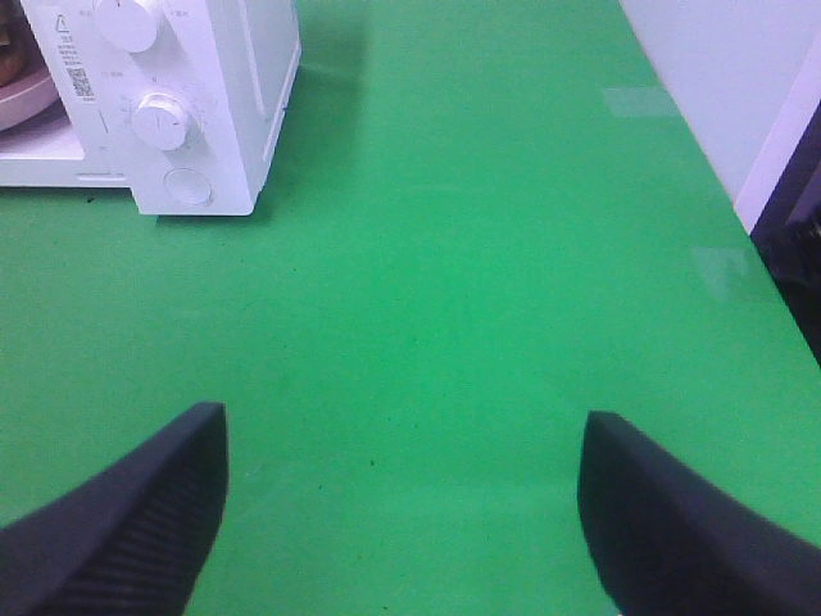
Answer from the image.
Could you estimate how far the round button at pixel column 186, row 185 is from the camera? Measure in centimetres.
49.5 cm
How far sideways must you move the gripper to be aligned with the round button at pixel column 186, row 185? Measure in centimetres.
left 16.4 cm
